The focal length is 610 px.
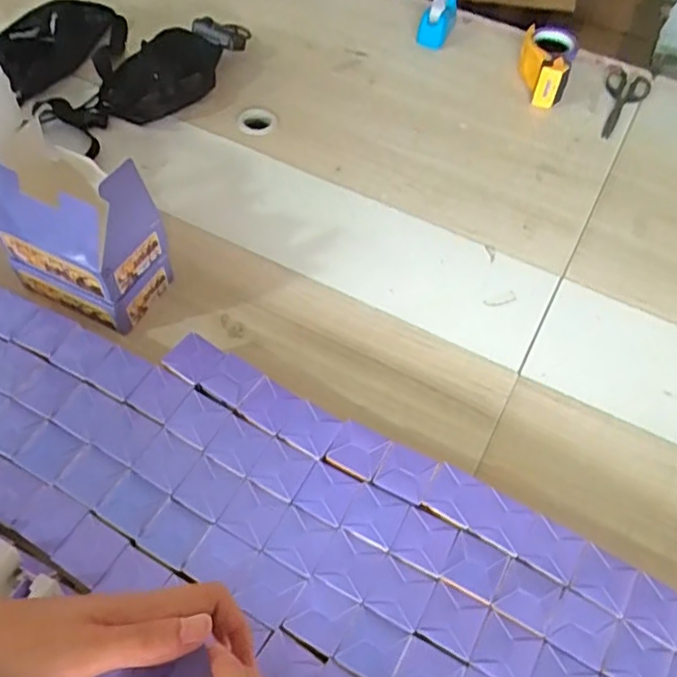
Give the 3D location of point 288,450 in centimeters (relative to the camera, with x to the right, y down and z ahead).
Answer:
(-5.9, 13.3, 71.8)

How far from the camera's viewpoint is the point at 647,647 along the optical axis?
60.8cm

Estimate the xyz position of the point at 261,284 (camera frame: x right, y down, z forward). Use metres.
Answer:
(-0.117, -0.082, 0.943)

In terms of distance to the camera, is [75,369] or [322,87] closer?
[75,369]

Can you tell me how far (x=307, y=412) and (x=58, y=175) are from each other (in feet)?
1.592

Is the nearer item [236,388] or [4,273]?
[236,388]

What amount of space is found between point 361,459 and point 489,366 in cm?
26.5

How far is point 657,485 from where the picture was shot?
0.768 metres

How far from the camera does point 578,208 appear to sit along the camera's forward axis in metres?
1.063

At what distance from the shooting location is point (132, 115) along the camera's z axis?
1133 millimetres

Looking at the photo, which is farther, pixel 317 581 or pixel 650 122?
pixel 650 122

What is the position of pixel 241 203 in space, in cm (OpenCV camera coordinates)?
(-16.3, -22.5, 104.4)

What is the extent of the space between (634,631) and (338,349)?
1.633ft

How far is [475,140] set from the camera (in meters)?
1.198

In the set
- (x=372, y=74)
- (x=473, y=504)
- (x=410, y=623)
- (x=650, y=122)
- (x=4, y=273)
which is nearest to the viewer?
(x=410, y=623)

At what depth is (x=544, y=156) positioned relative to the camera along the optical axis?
3.800ft

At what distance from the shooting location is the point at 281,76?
1.287m

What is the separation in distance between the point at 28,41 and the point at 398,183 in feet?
2.549

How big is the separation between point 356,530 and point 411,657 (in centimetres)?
13.9

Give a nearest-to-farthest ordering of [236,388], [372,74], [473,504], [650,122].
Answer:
[473,504] < [236,388] < [650,122] < [372,74]

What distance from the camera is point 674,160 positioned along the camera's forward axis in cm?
114.9

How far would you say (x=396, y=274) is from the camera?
979mm

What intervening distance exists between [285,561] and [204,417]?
0.200 metres
